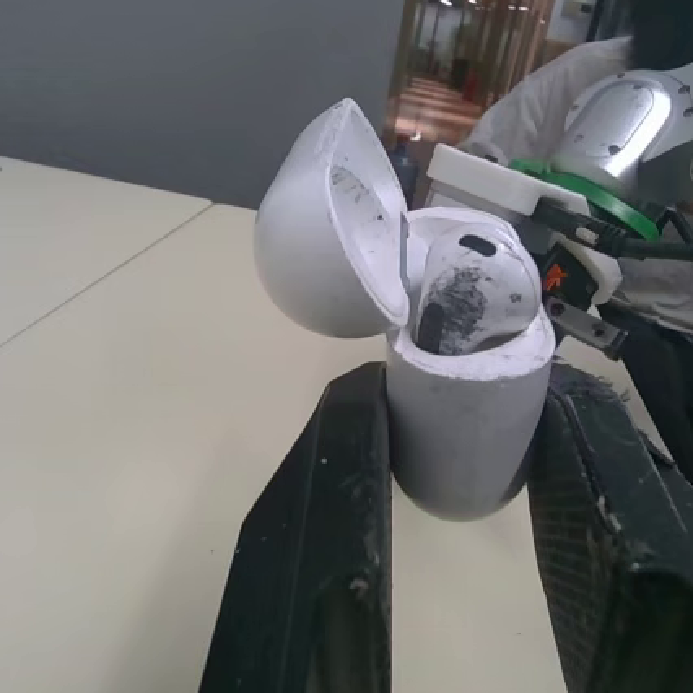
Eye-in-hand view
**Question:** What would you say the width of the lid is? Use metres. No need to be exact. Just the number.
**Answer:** 0.02

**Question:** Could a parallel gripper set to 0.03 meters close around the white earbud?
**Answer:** yes

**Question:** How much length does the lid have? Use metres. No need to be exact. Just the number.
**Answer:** 0.03

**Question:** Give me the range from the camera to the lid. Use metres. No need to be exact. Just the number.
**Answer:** 0.07

